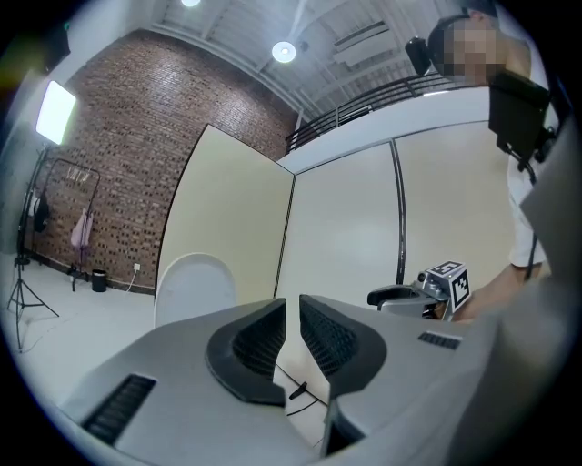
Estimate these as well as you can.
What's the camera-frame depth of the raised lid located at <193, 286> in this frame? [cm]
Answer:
~47.2 cm
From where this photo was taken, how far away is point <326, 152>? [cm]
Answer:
~187.8 cm
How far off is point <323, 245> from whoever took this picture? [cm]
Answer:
~87.8 cm
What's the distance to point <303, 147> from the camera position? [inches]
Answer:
~92.2 in
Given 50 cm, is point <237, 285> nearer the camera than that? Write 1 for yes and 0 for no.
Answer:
0
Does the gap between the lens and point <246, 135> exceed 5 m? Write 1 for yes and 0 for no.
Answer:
0
